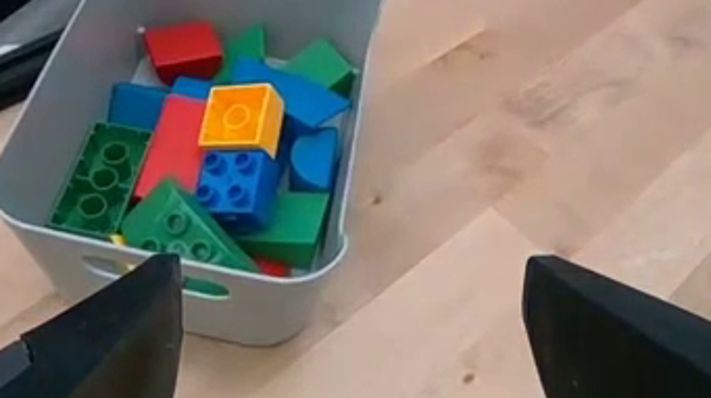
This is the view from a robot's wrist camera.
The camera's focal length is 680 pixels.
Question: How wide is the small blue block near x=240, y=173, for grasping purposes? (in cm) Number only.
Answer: 3.7

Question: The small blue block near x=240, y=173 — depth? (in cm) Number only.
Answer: 31.2

